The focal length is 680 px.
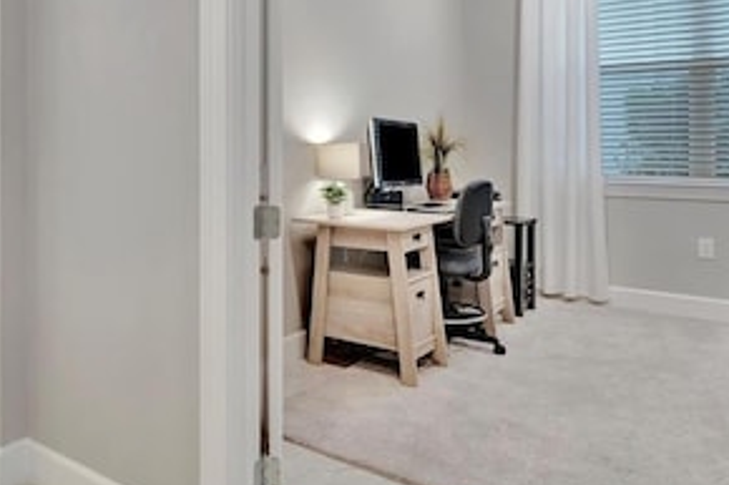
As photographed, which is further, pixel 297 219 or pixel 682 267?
pixel 682 267

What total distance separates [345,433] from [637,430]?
112 cm

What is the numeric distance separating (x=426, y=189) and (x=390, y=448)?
7.58 feet

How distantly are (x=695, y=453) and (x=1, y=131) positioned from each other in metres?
2.63

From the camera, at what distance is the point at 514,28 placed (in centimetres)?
509

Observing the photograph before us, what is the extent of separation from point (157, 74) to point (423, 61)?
3.23 m

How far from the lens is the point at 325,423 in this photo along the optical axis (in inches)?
111

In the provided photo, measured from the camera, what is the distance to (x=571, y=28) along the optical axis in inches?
190

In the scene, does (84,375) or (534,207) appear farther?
(534,207)

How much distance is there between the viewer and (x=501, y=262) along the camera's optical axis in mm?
4417

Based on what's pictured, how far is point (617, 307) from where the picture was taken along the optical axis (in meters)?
5.02

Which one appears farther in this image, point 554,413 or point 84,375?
point 554,413

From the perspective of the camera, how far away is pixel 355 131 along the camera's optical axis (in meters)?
3.95

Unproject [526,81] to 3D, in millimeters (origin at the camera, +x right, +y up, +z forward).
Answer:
(1099, 1166, 4995)

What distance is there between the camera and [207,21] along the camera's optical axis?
1.55 meters

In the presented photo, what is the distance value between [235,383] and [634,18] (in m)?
4.27

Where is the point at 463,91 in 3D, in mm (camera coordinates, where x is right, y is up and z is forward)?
(717, 1176, 5312)

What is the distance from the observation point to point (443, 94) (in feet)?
16.4

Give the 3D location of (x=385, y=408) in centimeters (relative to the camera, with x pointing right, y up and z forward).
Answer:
(5, -66, 302)

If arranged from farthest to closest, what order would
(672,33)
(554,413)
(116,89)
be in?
(672,33) > (554,413) > (116,89)

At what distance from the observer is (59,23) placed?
1849 millimetres

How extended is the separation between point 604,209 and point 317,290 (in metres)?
2.43

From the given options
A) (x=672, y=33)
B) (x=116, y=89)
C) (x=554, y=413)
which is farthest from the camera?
(x=672, y=33)
